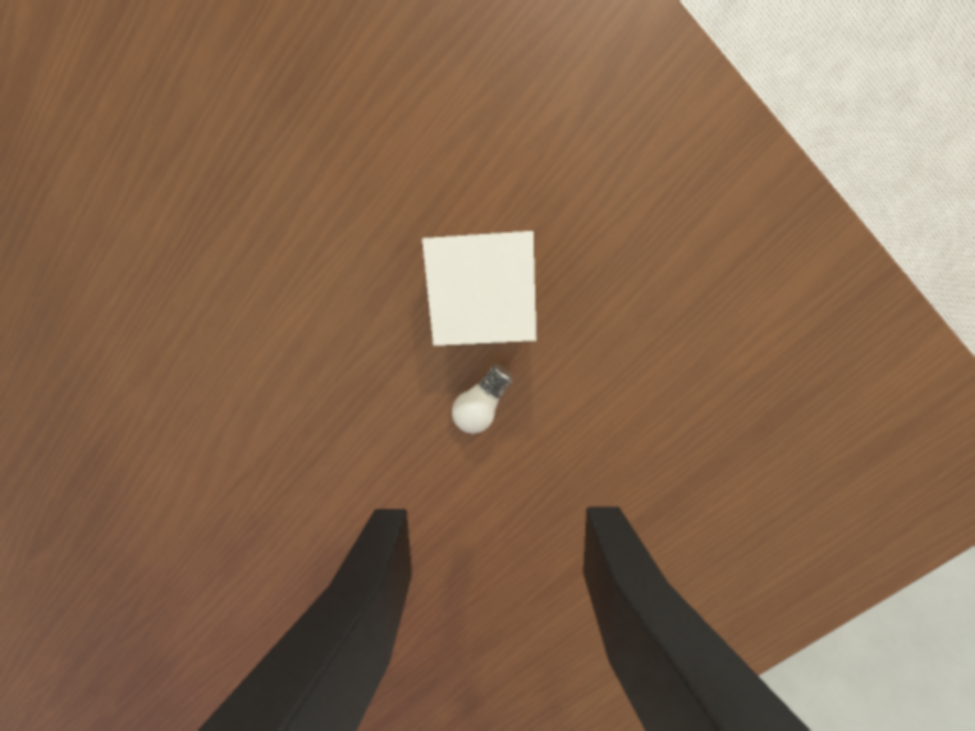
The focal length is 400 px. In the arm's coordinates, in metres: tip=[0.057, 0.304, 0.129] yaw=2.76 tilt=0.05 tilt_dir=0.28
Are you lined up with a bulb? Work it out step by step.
Bulb: at (482, 401)
Where the gripper would land: (502, 384)
Error right in the picture ~ -0.011 m
Error up in the picture ~ -0.008 m
Picture right, in the arm's axes = (cos(yaw), sin(yaw)) = (cos(2.76), sin(2.76)) = (-0.928, 0.372)
Picture up, in the arm's axes = (-sin(yaw), cos(yaw)) = (-0.372, -0.928)
Move = error right * picture right + error up * picture up = -0.011 * (-0.928, 0.372) + (-0.008) * (-0.372, -0.928) = (0.013, 0.003) m
Target = tip + move = (0.057, 0.304) + (0.013, 0.003) = (0.070, 0.307) m
Length of the move = sqrt(0.013**2 + 0.003**2) = 0.013 m
Lined up (within 0.02 m)? 0.013 < 0.02, so yes
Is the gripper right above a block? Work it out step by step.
Block: at (480, 288)
Where the gripper would land: (502, 384)
Error right in the picture ~ -0.008 m
Error up in the picture ~ 0.053 m
Picture right, in the arm's axes = (cos(yaw), sin(yaw)) = (cos(2.76), sin(2.76)) = (-0.928, 0.372)
Picture up, in the arm's axes = (-sin(yaw), cos(yaw)) = (-0.372, -0.928)
Move = error right * picture right + error up * picture up = -0.008 * (-0.928, 0.372) + 0.053 * (-0.372, -0.928) = (-0.012, -0.052) m
Target = tip + move = (0.057, 0.304) + (-0.012, -0.052) = (0.045, 0.252) m
Length of the move = sqrt((-0.012)**2 + (-0.052)**2) = 0.053 m
Lined up (within 0.02 m)? 0.053 >= 0.02, so no
